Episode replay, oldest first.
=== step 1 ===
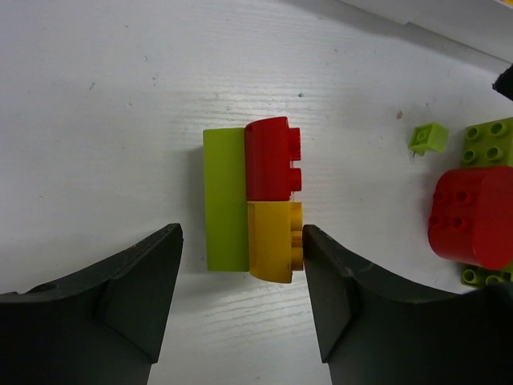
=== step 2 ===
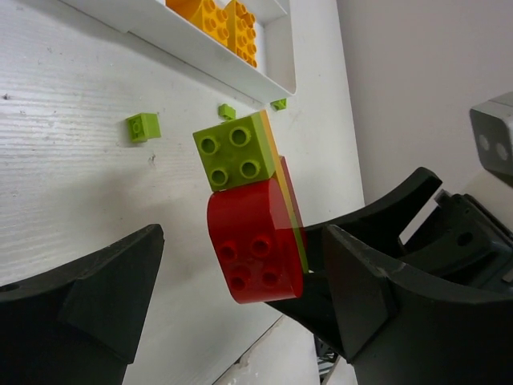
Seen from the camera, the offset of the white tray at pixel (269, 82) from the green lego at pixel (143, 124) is 84mm to the right, 63mm up and 98mm forward.
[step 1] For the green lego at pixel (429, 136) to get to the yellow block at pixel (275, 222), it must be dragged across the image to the left.
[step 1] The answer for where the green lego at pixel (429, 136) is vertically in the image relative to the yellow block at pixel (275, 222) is up.
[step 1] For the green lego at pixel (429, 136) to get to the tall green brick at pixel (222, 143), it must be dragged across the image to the left.
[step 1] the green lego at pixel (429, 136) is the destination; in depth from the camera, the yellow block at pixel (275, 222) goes farther
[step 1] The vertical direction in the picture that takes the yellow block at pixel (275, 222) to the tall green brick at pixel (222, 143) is up.
